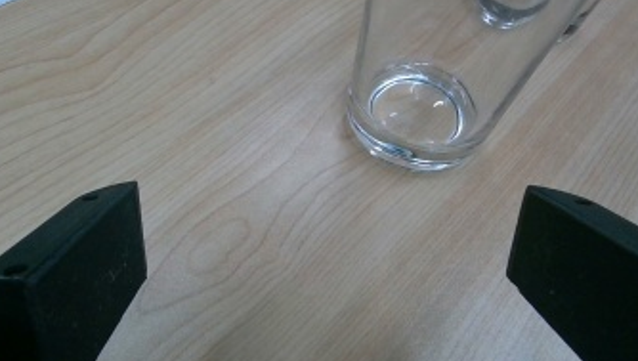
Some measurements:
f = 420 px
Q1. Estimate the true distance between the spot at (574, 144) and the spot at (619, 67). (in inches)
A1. 2.5 inches

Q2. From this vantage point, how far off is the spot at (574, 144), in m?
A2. 0.184 meters

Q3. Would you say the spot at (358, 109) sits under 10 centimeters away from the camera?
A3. No

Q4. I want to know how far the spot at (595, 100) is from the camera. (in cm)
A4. 20.0 centimeters

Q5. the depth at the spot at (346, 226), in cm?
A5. 15.0 centimeters

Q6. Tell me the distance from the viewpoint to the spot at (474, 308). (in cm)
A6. 13.9 centimeters

